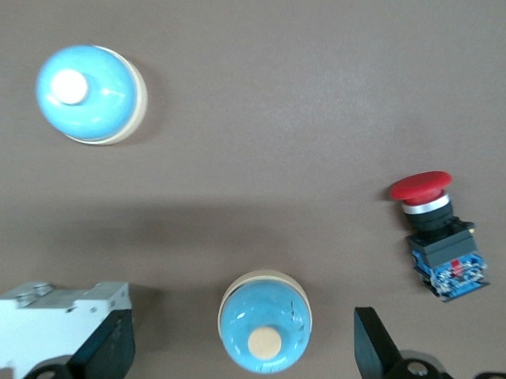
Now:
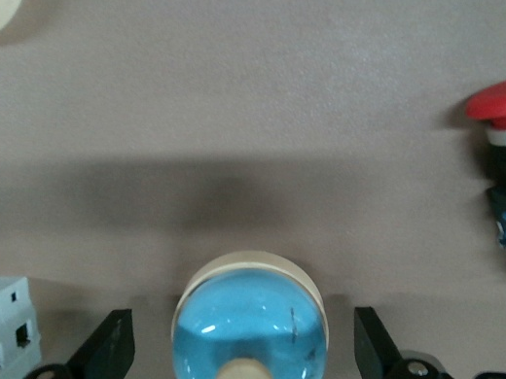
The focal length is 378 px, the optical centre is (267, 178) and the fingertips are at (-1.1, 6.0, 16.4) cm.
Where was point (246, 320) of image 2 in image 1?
[266, 307]
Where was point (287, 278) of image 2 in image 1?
[288, 286]
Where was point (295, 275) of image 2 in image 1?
[293, 284]
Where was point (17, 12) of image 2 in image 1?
[139, 126]
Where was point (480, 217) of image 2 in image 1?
[403, 253]
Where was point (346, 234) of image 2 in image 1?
[323, 261]
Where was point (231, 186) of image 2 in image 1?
[257, 230]
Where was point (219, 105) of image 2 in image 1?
[250, 182]
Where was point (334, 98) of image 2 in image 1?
[317, 181]
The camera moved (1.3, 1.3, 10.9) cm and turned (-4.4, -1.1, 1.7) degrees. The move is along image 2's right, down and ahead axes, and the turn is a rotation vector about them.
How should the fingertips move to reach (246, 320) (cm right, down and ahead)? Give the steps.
Same point in image 1: (266, 307)
Lens distortion: small
With the camera's turn undone = (266, 307) rotated by (4.4, 1.1, -1.7) degrees = (277, 275)
Disparity in y = 275 - 320 = -45 px
Pixels from centre = 275 - 178 = 97 px
Depth = (focal length * move down - pixels from centre * move ahead) / disparity = (378 * 1.3 - 97 * 10.9) / (-45) = (491.4 - 1057.3) / (-45) = -565.9 / (-45) = 12.6 cm
Right of the camera = (x - centre x) * depth / focal length = (246 - 267) * 12.6 / 378 = -0.7 cm
Down from the camera = (y - centre y) * depth / focal length = (320 - 178) * 12.6 / 378 = 4.7 cm
Offset = (right, down, depth) - fingertips = (-0.7, 4.7, 12.6) - (-1.1, 6.0, 16.4) = (0.4, -1.3, -3.8) cm
If I closed now, would that point be between the fingertips? maybe
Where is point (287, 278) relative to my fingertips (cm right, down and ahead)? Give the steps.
Same point in image 1: (288, 286)
Lens distortion: small
With the camera's turn undone = (288, 286) rotated by (4.4, 1.1, -1.7) degrees = (298, 255)
Disparity in y = 255 - 278 = -23 px
Pixels from centre = 255 - 178 = 77 px
Depth = (focal length * move down - pixels from centre * move ahead) / disparity = (378 * 1.3 - 77 * 10.9) / (-23) = (491.4 - 839.3) / (-23) = -347.9 / (-23) = 15.1 cm
Right of the camera = (x - centre x) * depth / focal length = (287 - 267) * 15.1 / 378 = 0.8 cm
Down from the camera = (y - centre y) * depth / focal length = (278 - 178) * 15.1 / 378 = 4.0 cm
Offset = (right, down, depth) - fingertips = (0.8, 4.0, 15.1) - (-1.1, 6.0, 16.4) = (1.9, -2.0, -1.3) cm
If I closed now, would that point be between the fingertips? no
